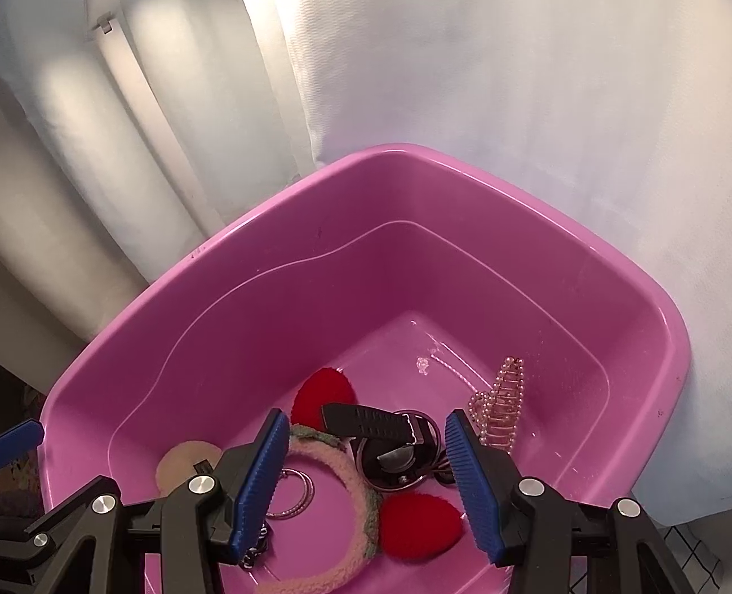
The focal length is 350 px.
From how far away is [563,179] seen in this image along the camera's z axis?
19.0 centimetres

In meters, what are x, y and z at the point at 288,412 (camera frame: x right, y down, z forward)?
(-0.077, 0.113, 0.324)

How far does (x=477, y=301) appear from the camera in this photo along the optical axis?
10.71 inches

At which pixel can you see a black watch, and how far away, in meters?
(388,433), 0.216 meters

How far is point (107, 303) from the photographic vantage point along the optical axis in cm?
42.2

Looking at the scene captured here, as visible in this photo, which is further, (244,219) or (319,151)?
(319,151)

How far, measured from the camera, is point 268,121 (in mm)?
393

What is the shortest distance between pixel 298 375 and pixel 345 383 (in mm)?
51

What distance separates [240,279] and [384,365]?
0.562 ft

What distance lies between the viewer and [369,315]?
0.344 m

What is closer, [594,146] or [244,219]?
[594,146]

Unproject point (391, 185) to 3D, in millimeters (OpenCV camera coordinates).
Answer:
(20, -87, 260)

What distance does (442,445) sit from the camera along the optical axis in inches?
10.88

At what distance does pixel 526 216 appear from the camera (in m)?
0.185

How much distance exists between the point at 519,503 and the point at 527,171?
0.687ft

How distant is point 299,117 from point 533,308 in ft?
0.931

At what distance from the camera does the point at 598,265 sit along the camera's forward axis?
0.156 m

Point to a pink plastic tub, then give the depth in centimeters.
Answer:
[230,326], 25.5 centimeters

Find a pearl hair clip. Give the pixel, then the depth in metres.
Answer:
(504, 400), 0.249 metres
